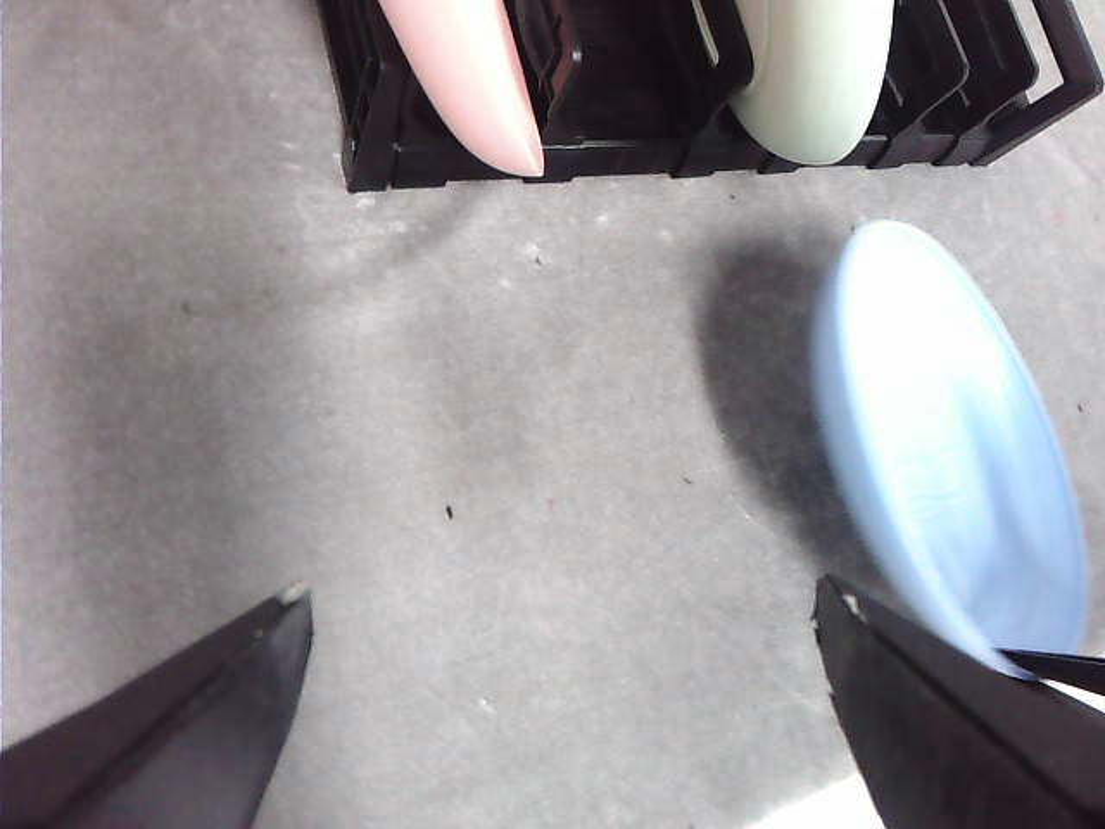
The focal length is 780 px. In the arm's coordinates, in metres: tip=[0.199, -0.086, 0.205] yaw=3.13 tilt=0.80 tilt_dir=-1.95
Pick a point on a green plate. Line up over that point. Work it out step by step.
Green plate: pixel (812, 78)
Where the gripper would land: (392, 674)
Error right in the picture ≈ 0.121 m
Error up in the picture ≈ 0.205 m
Picture right, in the arm's axes = (cos(yaw), sin(yaw)) = (cos(3.13), sin(3.13)) = (-1.000, 0.012)
Picture up, in the arm's axes = (-sin(yaw), cos(yaw)) = (-0.012, -1.000)
Move = error right × picture right + error up × picture up = 0.121 × (-1.000, 0.012) + 0.205 × (-0.012, -1.000) = (-0.123, -0.204) m
Target = tip + move = (0.199, -0.086) + (-0.123, -0.204) = (0.076, -0.290) m
Length of the move = √((-0.123)² + (-0.204)²) = 0.238 m
Lined up before the move (within 0.02 m)? 0.238 ≥ 0.02, so no
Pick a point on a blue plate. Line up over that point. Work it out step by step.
Blue plate: pixel (941, 449)
Where the gripper would land: (392, 674)
Error right in the picture ≈ 0.261 m
Error up in the picture ≈ 0.109 m
Picture right, in the arm's axes = (cos(yaw), sin(yaw)) = (cos(3.13), sin(3.13)) = (-1.000, 0.012)
Picture up, in the arm's axes = (-sin(yaw), cos(yaw)) = (-0.012, -1.000)
Move = error right × picture right + error up × picture up = 0.261 × (-1.000, 0.012) + 0.109 × (-0.012, -1.000) = (-0.262, -0.106) m
Target = tip + move = (0.199, -0.086) + (-0.262, -0.106) = (-0.063, -0.192) m
Length of the move = √((-0.262)² + (-0.106)²) = 0.283 m
Lined up before the move (within 0.02 m)? 0.283 ≥ 0.02, so no
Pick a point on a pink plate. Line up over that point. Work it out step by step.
Pink plate: pixel (468, 78)
Where the gripper would land: (392, 674)
Error right in the picture ≈ -0.007 m, after correcting for the viewing angle (in raw pixels, the point is right of the landing spot)
Error up in the picture ≈ 0.165 m
Picture right, in the arm's axes = (cos(yaw), sin(yaw)) = (cos(3.13), sin(3.13)) = (-1.000, 0.012)
Picture up, in the arm's axes = (-sin(yaw), cos(yaw)) = (-0.012, -1.000)
Move = error right × picture right + error up × picture up = -0.007 × (-1.000, 0.012) + 0.165 × (-0.012, -1.000) = (0.005, -0.165) m
Target = tip + move = (0.199, -0.086) + (0.005, -0.165) = (0.204, -0.251) m
Length of the move = √(0.005² + (-0.165)²) = 0.165 m
Lined up before the move (within 0.02 m)? 0.165 ≥ 0.02, so no
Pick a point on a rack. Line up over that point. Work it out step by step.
Rack: pixel (605, 145)
Where the gripper would land: (392, 674)
Error right in the picture ≈ 0.074 m
Error up in the picture ≈ 0.231 m
Picture right, in the arm's axes = (cos(yaw), sin(yaw)) = (cos(3.13), sin(3.13)) = (-1.000, 0.012)
Picture up, in the arm's axes = (-sin(yaw), cos(yaw)) = (-0.012, -1.000)
Move = error right × picture right + error up × picture up = 0.074 × (-1.000, 0.012) + 0.231 × (-0.012, -1.000) = (-0.077, -0.230) m
Target = tip + move = (0.199, -0.086) + (-0.077, -0.230) = (0.122, -0.316) m
Length of the move = √((-0.077)² + (-0.230)²) = 0.243 m
Lined up before the move (within 0.02 m)? 0.243 ≥ 0.02, so no
